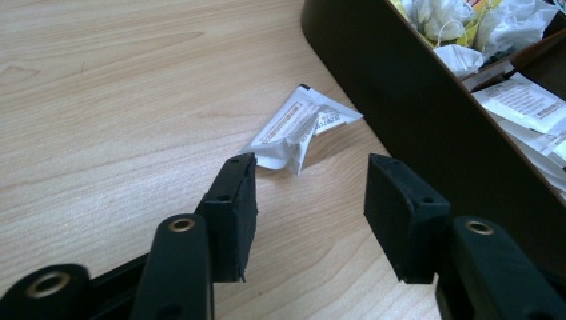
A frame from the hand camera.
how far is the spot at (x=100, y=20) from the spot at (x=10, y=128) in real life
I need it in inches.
3.2 in.
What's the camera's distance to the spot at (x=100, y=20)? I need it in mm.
174 mm.
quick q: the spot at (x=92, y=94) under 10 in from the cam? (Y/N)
Y.
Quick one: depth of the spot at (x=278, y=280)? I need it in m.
0.136 m.
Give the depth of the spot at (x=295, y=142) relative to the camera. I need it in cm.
14.3 cm.
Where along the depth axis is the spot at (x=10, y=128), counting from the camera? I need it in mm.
140 mm.
